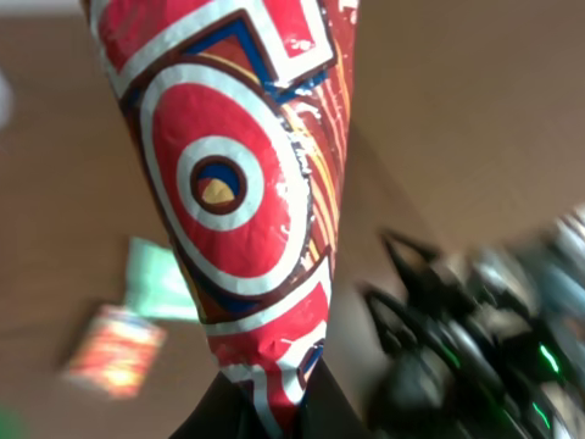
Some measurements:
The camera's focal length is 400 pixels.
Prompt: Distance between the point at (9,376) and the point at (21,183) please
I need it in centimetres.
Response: 18.9 cm

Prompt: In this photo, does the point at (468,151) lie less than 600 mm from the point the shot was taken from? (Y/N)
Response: N

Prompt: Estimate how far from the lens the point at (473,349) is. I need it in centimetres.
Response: 44.3 cm

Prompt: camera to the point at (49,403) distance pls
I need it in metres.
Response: 0.330 m

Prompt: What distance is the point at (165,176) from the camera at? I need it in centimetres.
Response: 5.9 cm

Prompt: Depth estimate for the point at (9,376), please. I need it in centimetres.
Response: 31.8 cm

